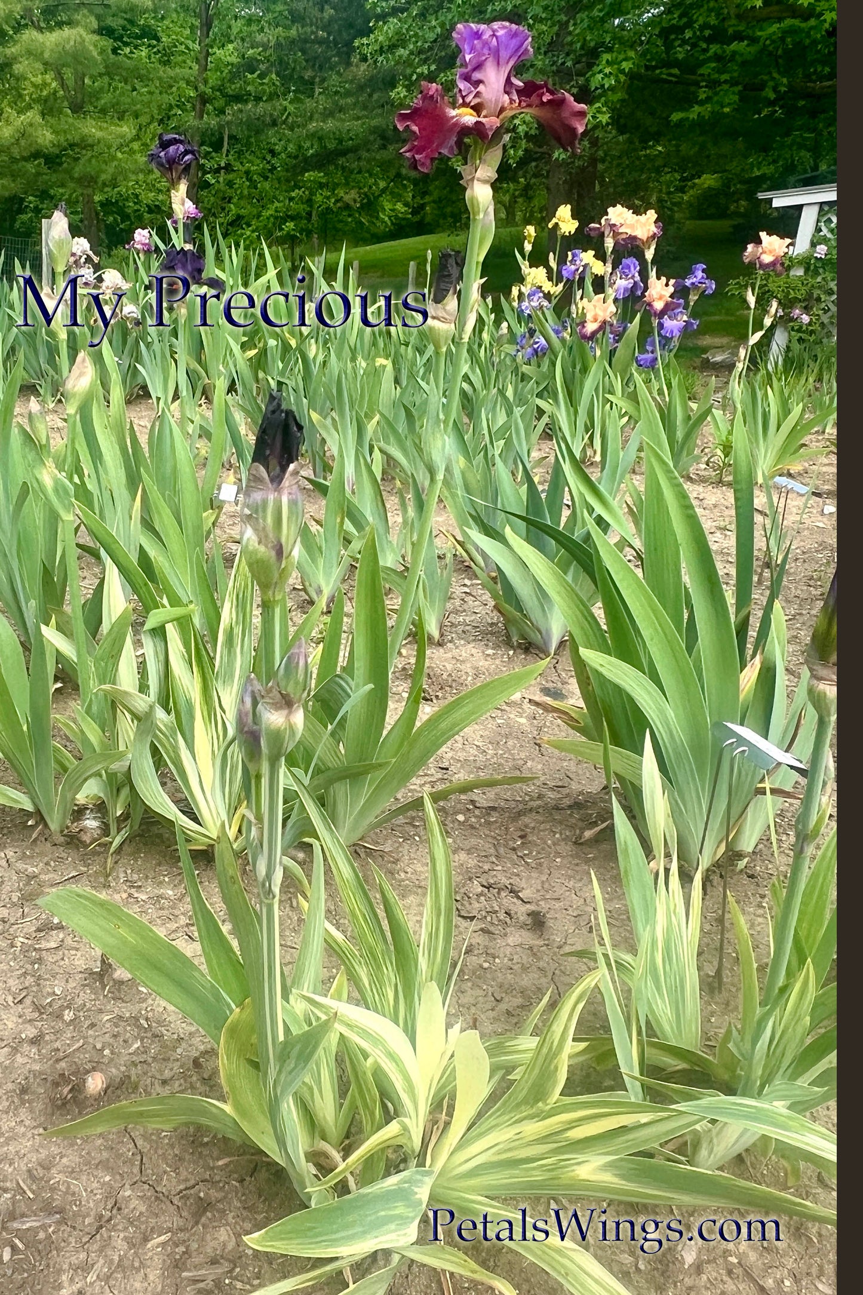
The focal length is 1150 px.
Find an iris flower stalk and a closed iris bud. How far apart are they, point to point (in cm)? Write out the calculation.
Iris flower stalk: at (269, 728), depth ~ 93.6 cm
Closed iris bud: at (272, 500), depth ~ 95.2 cm
Difference in the image plane ~ 18.8 cm
Depth difference = 95.2 - 93.6 = 1.6 cm
Distance = sqrt(difference in the image plane**2 + depth difference**2) = sqrt(18.8**2 + 1.6**2) = 18.9 cm
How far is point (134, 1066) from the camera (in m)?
1.401
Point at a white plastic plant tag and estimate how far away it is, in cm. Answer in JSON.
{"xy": [764, 750], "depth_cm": 96.9}
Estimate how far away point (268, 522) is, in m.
0.955
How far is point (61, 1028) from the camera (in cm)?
145.0
